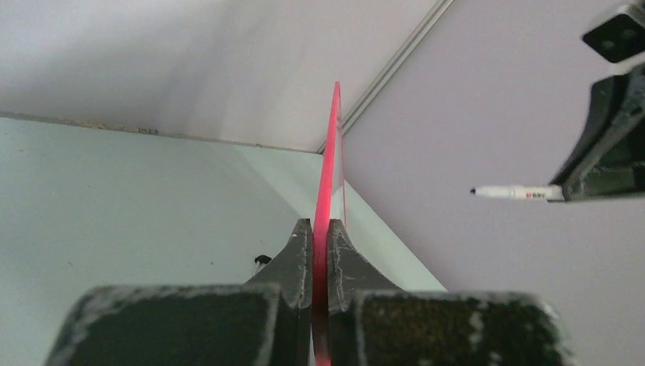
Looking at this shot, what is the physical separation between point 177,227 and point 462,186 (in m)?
0.685

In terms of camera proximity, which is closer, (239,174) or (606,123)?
(606,123)

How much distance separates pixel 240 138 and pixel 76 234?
434 millimetres

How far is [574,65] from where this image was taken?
0.727m

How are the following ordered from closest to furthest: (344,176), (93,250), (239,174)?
(93,250), (239,174), (344,176)

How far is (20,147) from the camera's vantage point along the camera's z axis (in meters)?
0.371

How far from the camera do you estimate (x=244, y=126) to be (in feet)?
2.348

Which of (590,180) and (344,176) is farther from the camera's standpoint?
(344,176)

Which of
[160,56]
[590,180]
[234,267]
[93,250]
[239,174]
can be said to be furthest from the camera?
[239,174]

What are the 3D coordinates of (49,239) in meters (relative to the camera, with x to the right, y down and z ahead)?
(-0.254, 0.052, 0.312)

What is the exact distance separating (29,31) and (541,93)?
35.84 inches

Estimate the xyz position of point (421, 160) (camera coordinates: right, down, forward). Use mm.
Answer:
(264, -60, 894)

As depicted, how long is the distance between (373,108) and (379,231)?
0.352 meters

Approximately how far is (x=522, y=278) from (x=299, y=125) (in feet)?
2.148

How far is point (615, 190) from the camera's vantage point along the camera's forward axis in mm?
243

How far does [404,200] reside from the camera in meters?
0.917

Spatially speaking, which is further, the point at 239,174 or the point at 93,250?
the point at 239,174

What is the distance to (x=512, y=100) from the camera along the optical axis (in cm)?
78.6

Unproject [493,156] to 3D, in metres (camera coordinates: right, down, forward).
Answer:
(0.418, -0.065, 0.809)

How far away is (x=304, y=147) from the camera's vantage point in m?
0.943

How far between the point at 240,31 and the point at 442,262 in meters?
0.717

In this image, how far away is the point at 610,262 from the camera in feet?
2.310

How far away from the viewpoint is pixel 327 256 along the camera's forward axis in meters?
0.101
